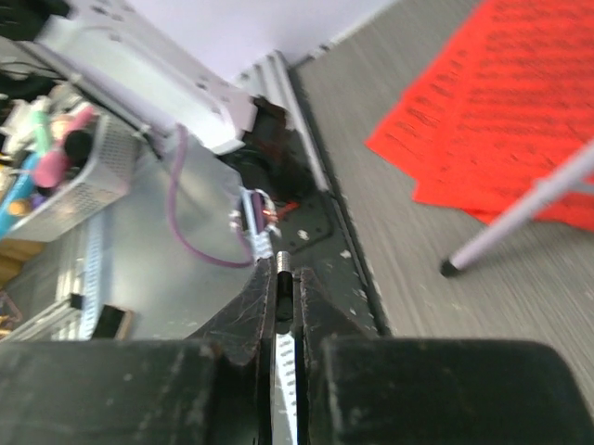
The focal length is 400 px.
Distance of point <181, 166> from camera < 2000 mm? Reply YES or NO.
YES
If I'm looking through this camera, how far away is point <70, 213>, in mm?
795
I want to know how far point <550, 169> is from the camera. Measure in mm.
395
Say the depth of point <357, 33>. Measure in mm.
639
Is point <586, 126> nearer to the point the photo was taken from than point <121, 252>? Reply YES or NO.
YES
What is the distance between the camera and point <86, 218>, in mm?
859
